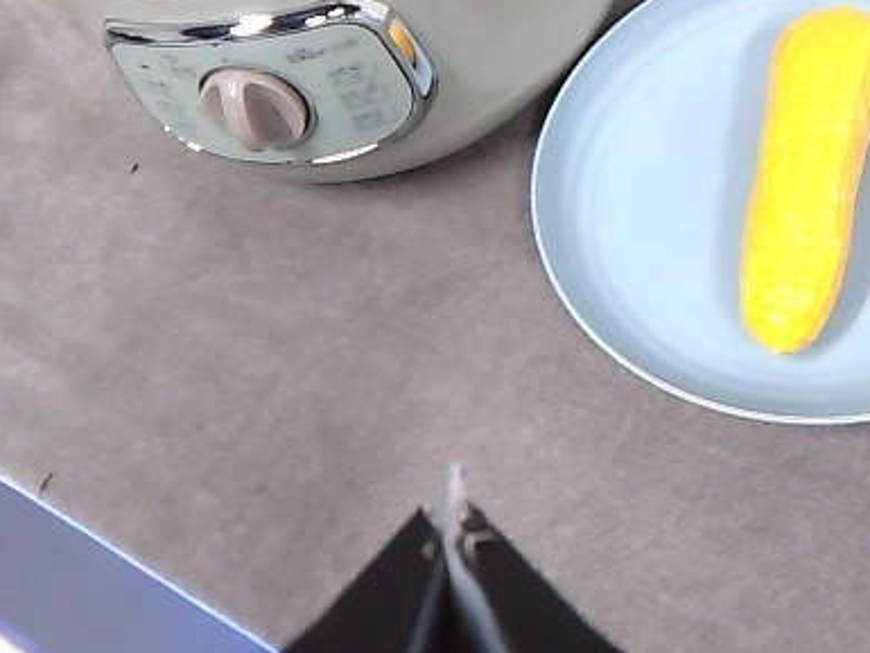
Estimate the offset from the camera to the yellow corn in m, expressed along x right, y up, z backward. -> (0.135, 0.099, -0.360)
